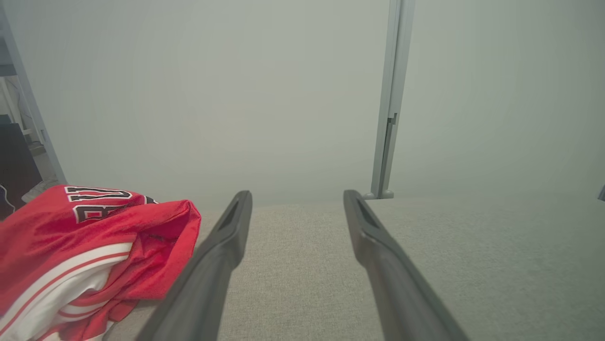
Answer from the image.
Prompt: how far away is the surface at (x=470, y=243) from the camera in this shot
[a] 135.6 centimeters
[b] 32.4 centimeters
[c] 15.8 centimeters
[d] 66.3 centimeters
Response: b

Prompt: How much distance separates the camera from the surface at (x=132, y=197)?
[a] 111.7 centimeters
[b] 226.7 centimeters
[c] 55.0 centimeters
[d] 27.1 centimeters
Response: d

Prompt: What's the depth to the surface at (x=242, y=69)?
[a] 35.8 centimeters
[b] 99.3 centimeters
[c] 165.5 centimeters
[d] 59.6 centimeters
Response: d

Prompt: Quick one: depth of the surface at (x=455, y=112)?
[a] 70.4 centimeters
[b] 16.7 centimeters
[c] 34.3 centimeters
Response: a

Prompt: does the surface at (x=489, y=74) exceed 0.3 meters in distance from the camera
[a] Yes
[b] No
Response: a

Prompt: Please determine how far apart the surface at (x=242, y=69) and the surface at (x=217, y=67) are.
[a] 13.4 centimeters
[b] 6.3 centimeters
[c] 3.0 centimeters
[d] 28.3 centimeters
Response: b

